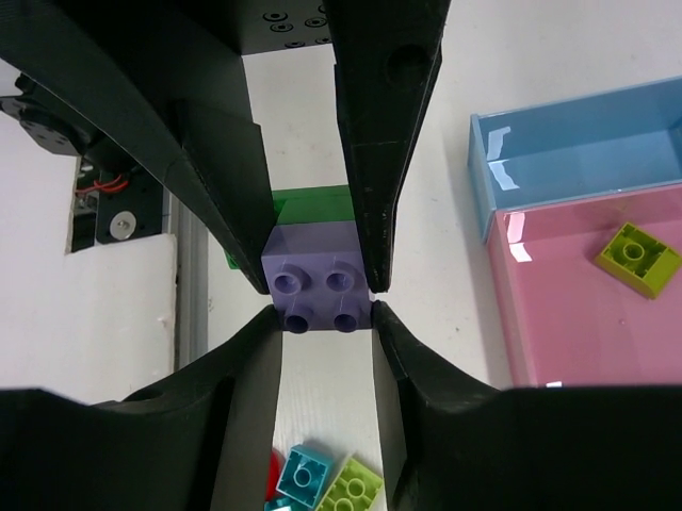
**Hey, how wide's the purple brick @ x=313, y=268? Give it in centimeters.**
Something like 2.9cm.

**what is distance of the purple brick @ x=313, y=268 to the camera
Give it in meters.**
Estimated at 0.130m.

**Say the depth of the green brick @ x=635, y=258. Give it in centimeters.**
I'd estimate 30.0cm.

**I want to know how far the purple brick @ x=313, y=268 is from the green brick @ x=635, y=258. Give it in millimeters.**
That's roughly 278mm.

